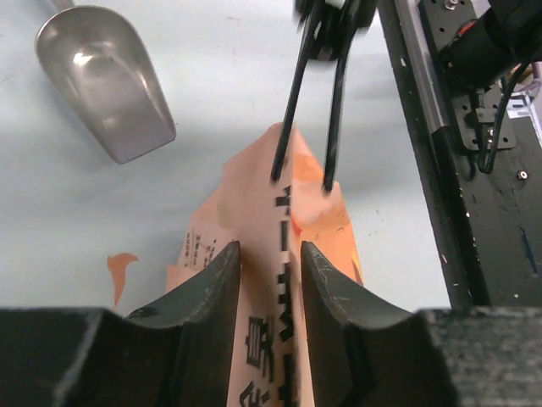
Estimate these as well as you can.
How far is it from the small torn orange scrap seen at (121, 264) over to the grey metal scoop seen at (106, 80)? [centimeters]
16.7 centimeters

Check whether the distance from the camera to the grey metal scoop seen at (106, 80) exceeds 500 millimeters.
No

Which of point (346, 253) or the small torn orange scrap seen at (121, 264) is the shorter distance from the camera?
Point (346, 253)

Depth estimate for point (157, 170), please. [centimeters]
29.4 centimeters

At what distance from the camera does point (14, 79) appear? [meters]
0.290 meters

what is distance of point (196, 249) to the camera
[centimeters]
19.8 centimeters

